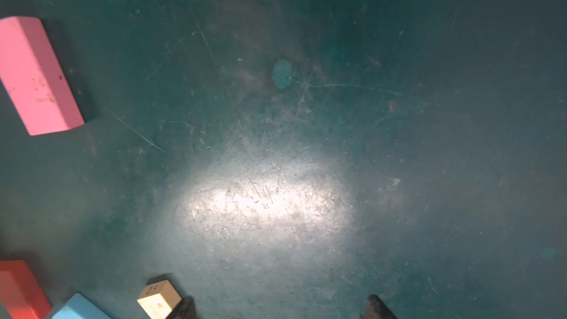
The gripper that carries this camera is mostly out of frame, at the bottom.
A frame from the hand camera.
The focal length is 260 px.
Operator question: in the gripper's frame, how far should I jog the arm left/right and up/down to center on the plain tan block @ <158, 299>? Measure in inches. Left by 3.8 in, then down by 4.0 in.
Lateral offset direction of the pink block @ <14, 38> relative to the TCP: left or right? Left.
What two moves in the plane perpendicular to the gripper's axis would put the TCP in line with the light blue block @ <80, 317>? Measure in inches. Left by 7.0 in, then down by 5.3 in.
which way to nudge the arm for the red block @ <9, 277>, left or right Left.
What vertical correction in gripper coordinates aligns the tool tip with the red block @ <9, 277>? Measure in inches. Down by 3.6 in.
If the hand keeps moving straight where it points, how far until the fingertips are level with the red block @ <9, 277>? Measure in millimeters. 97 mm.
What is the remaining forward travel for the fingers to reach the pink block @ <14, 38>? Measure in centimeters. 9.5 cm.
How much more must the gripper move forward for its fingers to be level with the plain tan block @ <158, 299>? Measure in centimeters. 8.4 cm.
